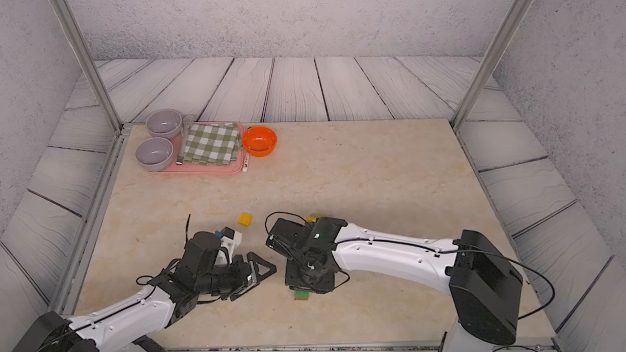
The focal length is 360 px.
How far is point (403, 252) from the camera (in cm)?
51.2
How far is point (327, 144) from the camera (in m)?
1.184
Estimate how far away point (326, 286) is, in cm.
73.3
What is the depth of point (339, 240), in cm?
57.8
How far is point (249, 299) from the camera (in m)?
0.861
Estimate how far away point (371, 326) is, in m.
0.819
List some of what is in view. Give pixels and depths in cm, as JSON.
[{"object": "green checkered cloth", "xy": [218, 144], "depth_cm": 116.6}, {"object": "orange bowl", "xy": [258, 142], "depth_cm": 113.2}, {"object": "pink tray", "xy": [179, 165], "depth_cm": 111.6}]
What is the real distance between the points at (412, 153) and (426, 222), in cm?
25.6
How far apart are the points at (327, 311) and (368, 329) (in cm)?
9.7
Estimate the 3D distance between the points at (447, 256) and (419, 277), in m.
0.051
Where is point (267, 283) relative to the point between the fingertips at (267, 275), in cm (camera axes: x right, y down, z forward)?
0.1, 4.1, 6.5
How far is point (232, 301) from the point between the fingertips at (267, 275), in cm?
9.6
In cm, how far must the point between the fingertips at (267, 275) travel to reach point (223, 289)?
12.7
